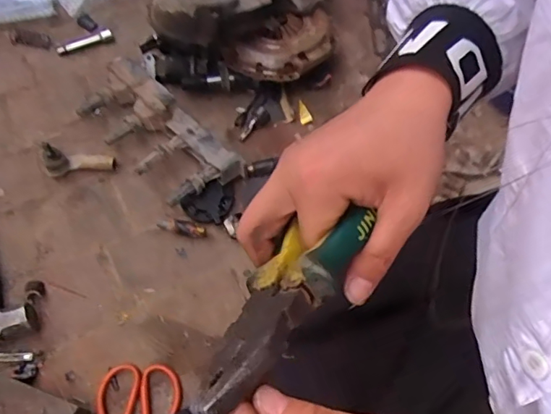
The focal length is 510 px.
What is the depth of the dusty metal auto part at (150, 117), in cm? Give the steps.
Edge pixels: (107, 65), (232, 181)
Actual span ≈ 28.0 cm
Span in the image = √((232 - 107)² + (181 - 65)²) = 171 px
Distance = focal length × actual span / span in the image = 510 × 28.0 / 171 = 83.5 cm
